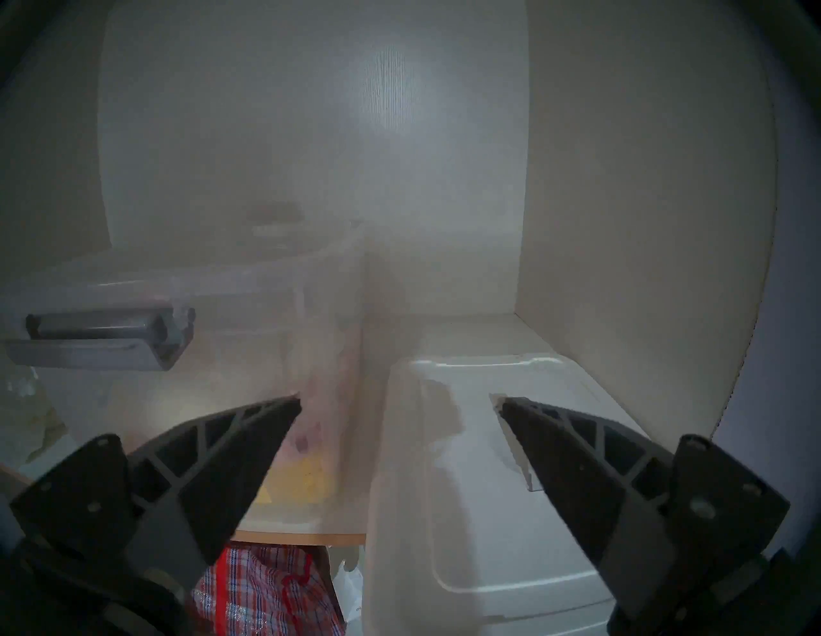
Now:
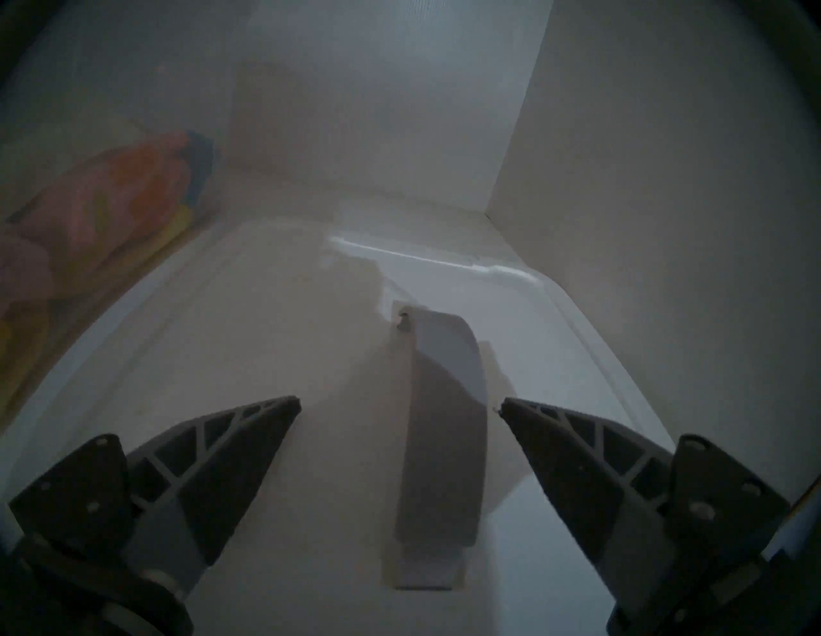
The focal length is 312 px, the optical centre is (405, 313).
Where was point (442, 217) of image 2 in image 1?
[487, 325]
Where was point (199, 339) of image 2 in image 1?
[417, 429]
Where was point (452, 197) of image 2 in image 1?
[489, 308]
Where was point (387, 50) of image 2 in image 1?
[428, 229]
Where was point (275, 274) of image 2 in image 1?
[425, 392]
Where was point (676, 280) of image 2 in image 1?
[628, 351]
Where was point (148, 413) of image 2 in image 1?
[419, 460]
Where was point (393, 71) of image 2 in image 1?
[435, 241]
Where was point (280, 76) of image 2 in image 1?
[363, 257]
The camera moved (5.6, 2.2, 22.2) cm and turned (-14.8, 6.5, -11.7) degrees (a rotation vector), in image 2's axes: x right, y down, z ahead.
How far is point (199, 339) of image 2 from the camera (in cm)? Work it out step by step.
Same point in image 1: (417, 429)
Lens distortion: too large to triangulate
Depth by eye: about 14.5 cm
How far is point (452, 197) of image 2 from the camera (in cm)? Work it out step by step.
Same point in image 1: (489, 308)
Lens distortion: small
Without the rotation = (489, 308) rotated by (14.8, -6.5, 11.7) degrees = (462, 241)
Parallax in y = 241 - 197 = 44 px
Pixels from centre = 241 - 313 = -72 px
Depth = (focal length * move down - pixels from centre * move ahead) / parallax = (312 * 2.2 - (-72) * 22.2) / 44 = (686.4 - (-1598.4)) / 44 = 2284.8 / 44 = 51.9 cm
